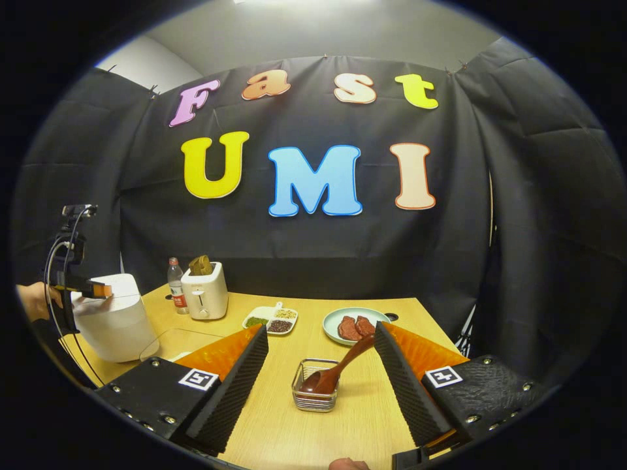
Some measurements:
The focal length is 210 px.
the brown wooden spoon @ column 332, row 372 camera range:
262 mm.
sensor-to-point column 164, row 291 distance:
751 mm.
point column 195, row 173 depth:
765 mm.
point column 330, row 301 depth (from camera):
725 mm.
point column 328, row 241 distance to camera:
744 mm.
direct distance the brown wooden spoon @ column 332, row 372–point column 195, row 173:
910 mm.
